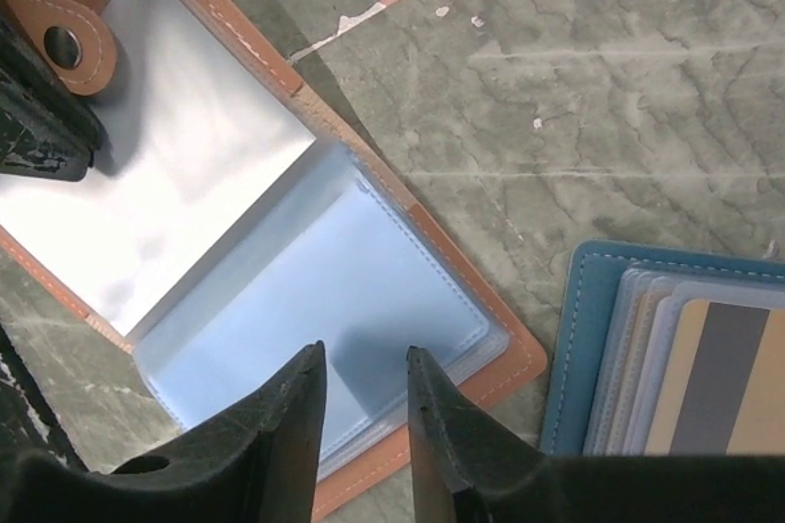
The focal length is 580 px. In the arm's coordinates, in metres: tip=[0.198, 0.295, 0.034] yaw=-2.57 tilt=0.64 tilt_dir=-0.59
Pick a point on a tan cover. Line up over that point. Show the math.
Tan cover: at (518, 365)
Spot straight below the gripper: (373, 347)
Gap right in the image: about 0.038 m
Gap up in the image: about -0.008 m
Image right, in the arm's axes = (cos(yaw), sin(yaw)) = (cos(-2.57), sin(-2.57)) = (-0.841, -0.541)
Image up, in the arm's axes = (-sin(yaw), cos(yaw)) = (0.541, -0.841)
Move = gap right * image right + gap up * image up = 0.038 * (-0.841, -0.541) + (-0.008) * (0.541, -0.841) = (-0.036, -0.014) m
Goal = tip + move = (0.198, 0.295) + (-0.036, -0.014) = (0.162, 0.281) m
Length of the move = sqrt((-0.036)^2 + (-0.014)^2) = 0.039 m
Already lined up (within 0.02 m)? 0.039 >= 0.02, so no
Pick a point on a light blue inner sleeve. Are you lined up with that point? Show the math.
Light blue inner sleeve: at (331, 276)
Spot straight below the gripper: (373, 347)
Gap right in the image: about -0.011 m
Gap up in the image: about 0.019 m
Image right, in the arm's axes = (cos(yaw), sin(yaw)) = (cos(-2.57), sin(-2.57)) = (-0.841, -0.541)
Image up, in the arm's axes = (-sin(yaw), cos(yaw)) = (0.541, -0.841)
Move = gap right * image right + gap up * image up = -0.011 * (-0.841, -0.541) + 0.019 * (0.541, -0.841) = (0.020, -0.010) m
Goal = tip + move = (0.198, 0.295) + (0.020, -0.010) = (0.218, 0.285) m
Length of the move = sqrt(0.020^2 + (-0.010)^2) = 0.022 m
Lined up (within 0.02 m)? 0.022 >= 0.02, so no
